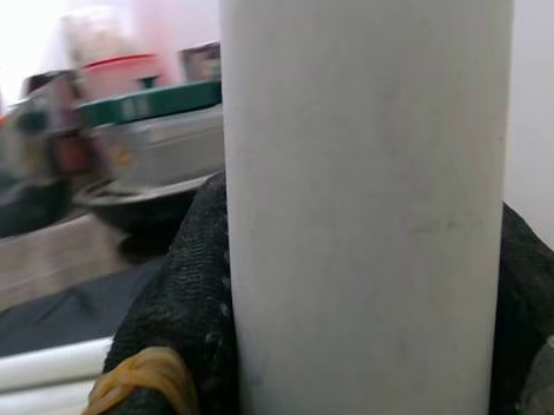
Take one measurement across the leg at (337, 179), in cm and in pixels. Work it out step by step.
Physical span ≈ 3.5 cm
Edge pixels: (226, 179), (503, 179)
Span in pixels = 503 - 226 = 277 px
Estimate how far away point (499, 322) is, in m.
0.063
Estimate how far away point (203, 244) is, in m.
0.066
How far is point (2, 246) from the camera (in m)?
1.017
